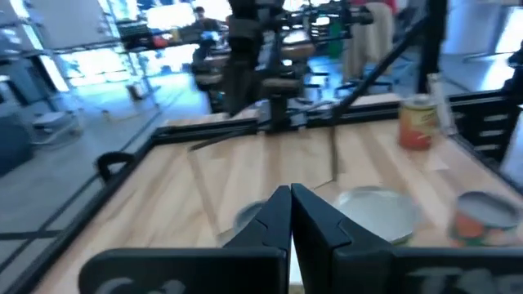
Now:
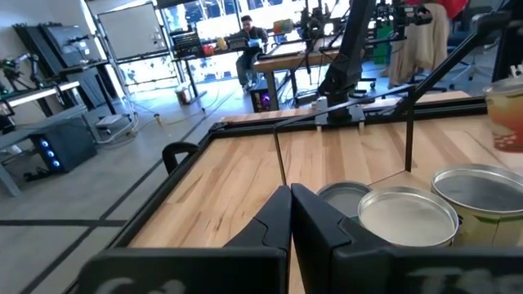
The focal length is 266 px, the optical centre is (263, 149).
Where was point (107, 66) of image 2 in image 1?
[42, 57]
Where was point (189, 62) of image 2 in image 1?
[141, 54]
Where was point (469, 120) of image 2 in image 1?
[398, 123]
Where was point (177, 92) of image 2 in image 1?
[128, 87]
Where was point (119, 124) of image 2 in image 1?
[61, 122]
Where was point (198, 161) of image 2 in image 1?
[134, 172]
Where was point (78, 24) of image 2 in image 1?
[4, 9]
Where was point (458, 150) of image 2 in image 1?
[386, 154]
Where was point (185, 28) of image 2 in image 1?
[134, 18]
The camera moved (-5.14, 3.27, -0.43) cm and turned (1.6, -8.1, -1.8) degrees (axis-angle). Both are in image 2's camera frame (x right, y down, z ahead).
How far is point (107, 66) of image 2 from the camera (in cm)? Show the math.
Match in image 1: (42, 57)
Lens distortion: small
Without the rotation = (42, 57) rotated by (-1.6, 8.1, 1.8) degrees = (103, 68)
Disparity in x = 103 - 107 = -4 px, too small to triangulate
Estimated depth ≈ 398.1 cm
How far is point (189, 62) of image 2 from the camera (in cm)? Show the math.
Match in image 1: (141, 54)
Lens distortion: small
Without the rotation = (141, 54) rotated by (-1.6, 8.1, 1.8) degrees = (188, 64)
Disparity in y = 64 - 62 = 2 px, too small to triangulate
Estimated depth ≈ 406.1 cm
